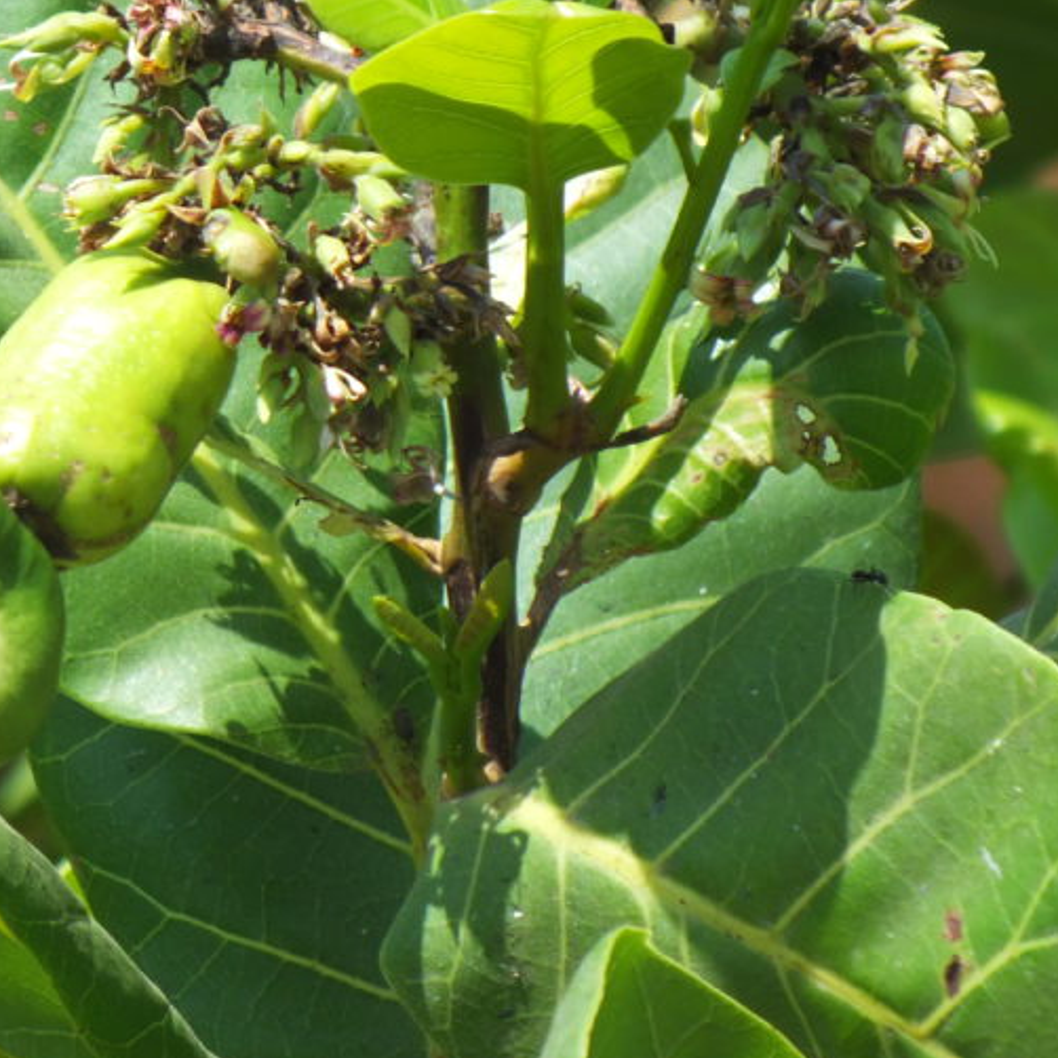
required jaw opening for the green cashew apple at <93, 401> = 2.9 centimeters
